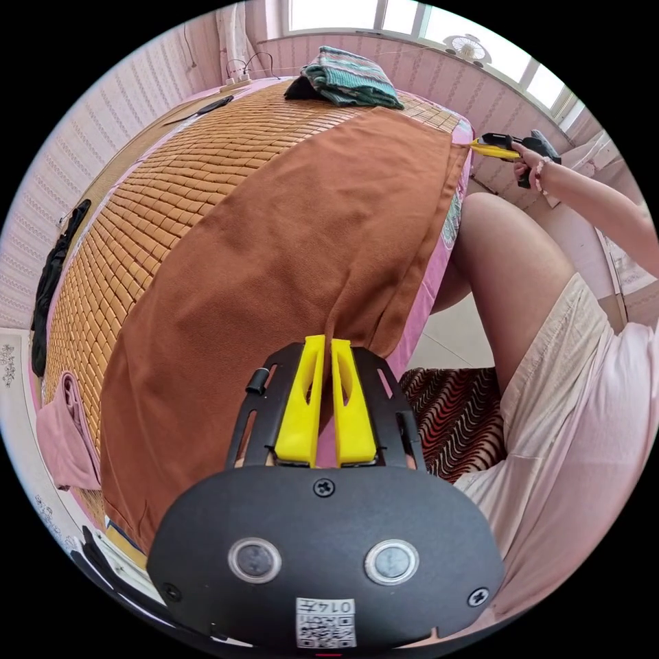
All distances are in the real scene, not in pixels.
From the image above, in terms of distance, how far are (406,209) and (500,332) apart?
8.71 inches

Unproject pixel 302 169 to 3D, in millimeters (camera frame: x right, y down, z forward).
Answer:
(-42, -239, 215)

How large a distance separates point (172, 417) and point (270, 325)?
15.1 centimetres

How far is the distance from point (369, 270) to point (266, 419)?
0.172 meters

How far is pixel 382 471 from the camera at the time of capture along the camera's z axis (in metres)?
0.049

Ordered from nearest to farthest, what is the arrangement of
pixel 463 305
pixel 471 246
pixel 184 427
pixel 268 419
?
pixel 268 419
pixel 184 427
pixel 471 246
pixel 463 305

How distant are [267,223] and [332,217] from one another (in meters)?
0.078

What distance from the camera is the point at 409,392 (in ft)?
1.830

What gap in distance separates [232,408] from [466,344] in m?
0.951

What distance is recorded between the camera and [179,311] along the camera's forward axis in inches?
6.75

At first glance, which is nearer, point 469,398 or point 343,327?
point 343,327

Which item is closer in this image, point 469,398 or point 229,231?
point 229,231

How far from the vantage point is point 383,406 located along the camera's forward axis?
0.255 ft

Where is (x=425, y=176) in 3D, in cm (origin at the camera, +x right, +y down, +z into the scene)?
(16.4, -27.6, 24.2)

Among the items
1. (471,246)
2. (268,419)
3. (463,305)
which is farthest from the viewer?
(463,305)

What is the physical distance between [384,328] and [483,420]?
0.252 meters

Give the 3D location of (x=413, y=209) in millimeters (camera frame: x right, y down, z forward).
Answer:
(113, -174, 218)

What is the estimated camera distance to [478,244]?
0.815ft

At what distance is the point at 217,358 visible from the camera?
0.174m

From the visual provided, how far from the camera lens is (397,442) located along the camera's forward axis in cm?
6.3

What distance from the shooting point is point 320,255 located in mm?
198

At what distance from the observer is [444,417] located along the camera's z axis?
341 millimetres

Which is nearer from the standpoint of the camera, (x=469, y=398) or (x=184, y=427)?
(x=184, y=427)
